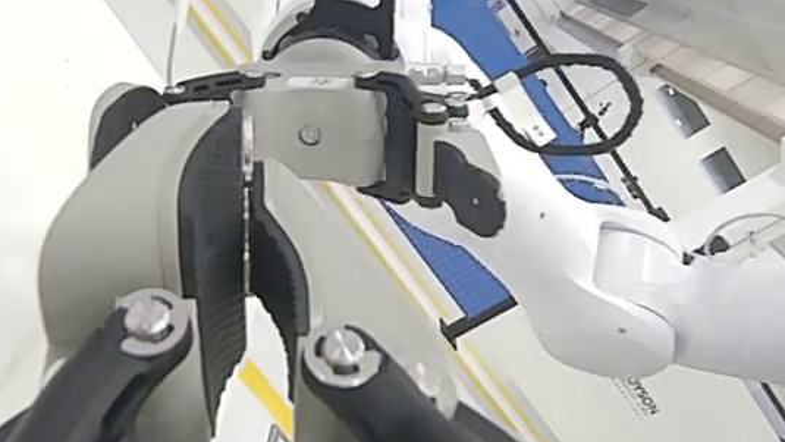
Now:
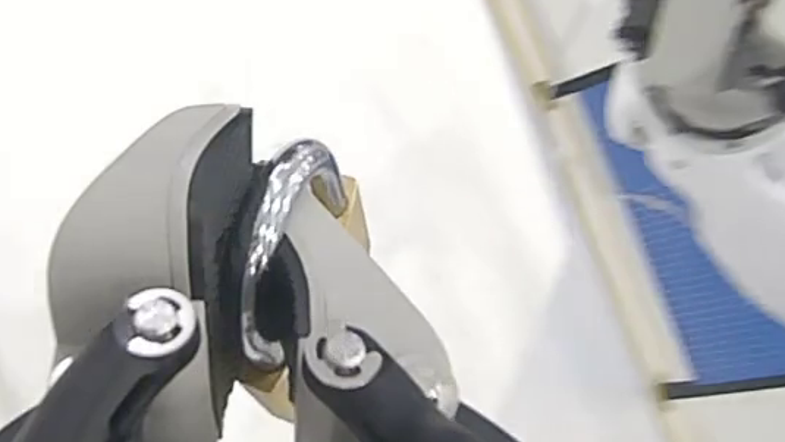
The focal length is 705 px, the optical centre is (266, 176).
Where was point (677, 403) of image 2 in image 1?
[461, 338]
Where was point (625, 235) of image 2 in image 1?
[375, 208]
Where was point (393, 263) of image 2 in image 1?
hidden
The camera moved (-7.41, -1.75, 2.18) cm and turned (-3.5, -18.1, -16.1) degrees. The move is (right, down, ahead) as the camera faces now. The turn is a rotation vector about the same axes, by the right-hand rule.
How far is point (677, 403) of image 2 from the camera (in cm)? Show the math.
Same point in image 1: (461, 338)
Lens distortion: too large to triangulate
Depth by eye: about 313.1 cm
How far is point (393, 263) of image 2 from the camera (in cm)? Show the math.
Same point in image 1: hidden, so can't triangulate
Depth by eye: about 43.0 cm
